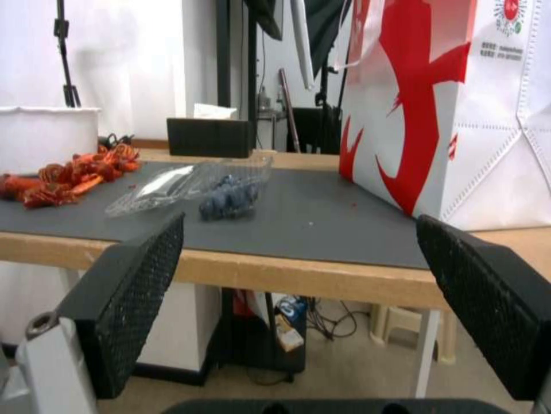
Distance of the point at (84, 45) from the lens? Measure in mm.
906 mm or so.
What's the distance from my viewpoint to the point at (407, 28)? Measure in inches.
Roughly 13.7 in from the viewpoint.
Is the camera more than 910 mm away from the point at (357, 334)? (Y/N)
Y
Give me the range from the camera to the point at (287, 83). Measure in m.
It's about 2.767 m away.
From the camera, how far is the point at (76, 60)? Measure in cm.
Roughly 92.0 cm.
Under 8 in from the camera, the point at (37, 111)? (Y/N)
N
